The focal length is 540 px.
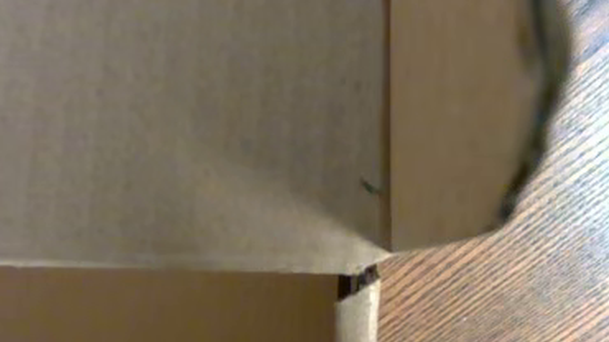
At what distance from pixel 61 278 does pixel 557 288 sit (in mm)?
156

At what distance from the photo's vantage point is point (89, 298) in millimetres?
173

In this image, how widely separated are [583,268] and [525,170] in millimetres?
37

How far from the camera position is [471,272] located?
0.521 feet

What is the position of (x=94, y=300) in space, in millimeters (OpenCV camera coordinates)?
(-67, 41, 173)

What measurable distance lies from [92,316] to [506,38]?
0.152 meters

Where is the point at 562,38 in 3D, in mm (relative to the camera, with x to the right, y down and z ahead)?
(71, -37, 146)

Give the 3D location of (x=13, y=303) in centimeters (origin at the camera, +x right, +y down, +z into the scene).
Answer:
(-9.4, 4.3, 17.7)

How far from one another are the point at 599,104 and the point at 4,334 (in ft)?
0.654

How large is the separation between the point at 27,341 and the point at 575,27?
0.637 ft

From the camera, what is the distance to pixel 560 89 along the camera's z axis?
148 millimetres

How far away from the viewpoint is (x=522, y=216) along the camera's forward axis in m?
0.154

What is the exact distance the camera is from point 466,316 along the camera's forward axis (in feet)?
0.529

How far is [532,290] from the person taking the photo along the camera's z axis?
158 millimetres

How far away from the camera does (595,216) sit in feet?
0.499

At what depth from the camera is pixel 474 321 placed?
16.1 cm

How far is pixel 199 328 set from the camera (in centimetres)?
17.0
